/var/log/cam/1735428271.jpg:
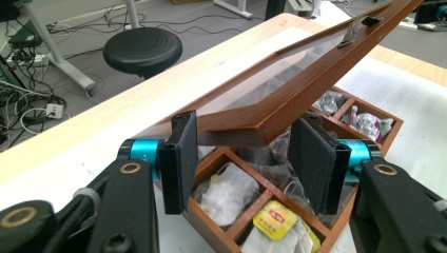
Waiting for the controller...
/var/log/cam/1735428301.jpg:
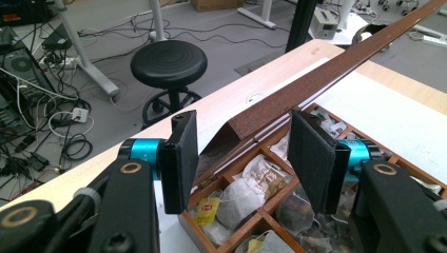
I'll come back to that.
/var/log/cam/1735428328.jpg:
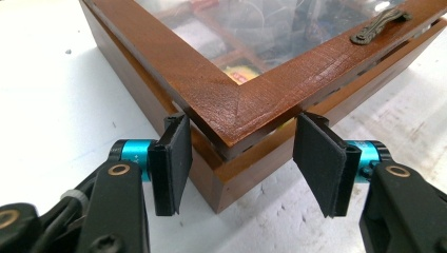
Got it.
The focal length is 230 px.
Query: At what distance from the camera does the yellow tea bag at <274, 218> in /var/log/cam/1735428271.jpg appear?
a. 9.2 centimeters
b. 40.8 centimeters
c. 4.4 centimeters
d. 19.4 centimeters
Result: d.
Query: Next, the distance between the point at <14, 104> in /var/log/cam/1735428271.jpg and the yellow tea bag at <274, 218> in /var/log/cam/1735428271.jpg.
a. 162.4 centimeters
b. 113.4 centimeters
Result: a.
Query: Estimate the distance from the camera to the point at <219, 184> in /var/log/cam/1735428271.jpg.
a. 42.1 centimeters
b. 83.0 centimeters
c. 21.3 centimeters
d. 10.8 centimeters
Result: c.
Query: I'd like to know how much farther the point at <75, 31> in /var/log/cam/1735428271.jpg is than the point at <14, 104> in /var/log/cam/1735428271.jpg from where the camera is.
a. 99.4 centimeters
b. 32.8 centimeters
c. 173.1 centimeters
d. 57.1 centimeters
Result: d.
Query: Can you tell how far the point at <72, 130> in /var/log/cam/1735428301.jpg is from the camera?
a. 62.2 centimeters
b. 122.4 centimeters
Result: b.
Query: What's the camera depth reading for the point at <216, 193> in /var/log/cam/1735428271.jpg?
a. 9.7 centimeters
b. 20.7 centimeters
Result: b.
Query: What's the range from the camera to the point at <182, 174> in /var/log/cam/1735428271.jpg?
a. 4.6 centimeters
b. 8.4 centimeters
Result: b.
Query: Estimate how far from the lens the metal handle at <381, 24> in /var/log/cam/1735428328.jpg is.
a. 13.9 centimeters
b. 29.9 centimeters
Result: a.
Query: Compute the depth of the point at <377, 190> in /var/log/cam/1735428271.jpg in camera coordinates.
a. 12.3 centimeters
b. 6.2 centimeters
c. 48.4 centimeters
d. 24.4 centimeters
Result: b.
